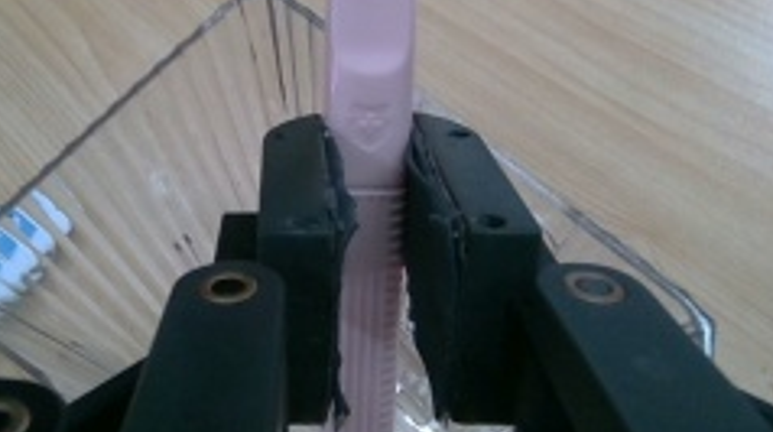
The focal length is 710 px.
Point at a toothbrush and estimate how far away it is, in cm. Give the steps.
Pixel: (368, 102)
Endpoints: (331, 131), (406, 134)
Apparent size = sqrt((406 - 331)^2 + (134 - 131)^2) = 75 px
Physical size: about 1.0 cm
Distance from the camera = focal length * physical size / apparent size = 710 * 1.0 / 75 = 9.5 cm
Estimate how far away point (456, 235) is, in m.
0.078
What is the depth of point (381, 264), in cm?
10.1
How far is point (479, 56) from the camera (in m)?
0.278
